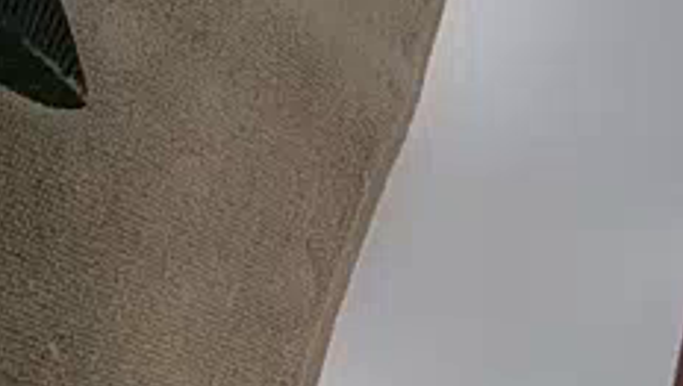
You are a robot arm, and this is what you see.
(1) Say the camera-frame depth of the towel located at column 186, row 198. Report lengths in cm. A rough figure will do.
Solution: Somewhere near 22 centimetres.
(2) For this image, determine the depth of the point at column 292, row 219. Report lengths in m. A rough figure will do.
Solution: I'd say 0.24 metres.
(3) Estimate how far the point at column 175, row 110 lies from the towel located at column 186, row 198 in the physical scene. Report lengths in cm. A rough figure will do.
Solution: About 3 centimetres, straight-line.
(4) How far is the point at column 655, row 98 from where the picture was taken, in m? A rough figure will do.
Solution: The depth is 0.38 metres.
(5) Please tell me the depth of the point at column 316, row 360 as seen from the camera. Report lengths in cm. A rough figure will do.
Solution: Roughly 24 centimetres from the viewpoint.
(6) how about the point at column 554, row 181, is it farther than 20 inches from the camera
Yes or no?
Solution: No.
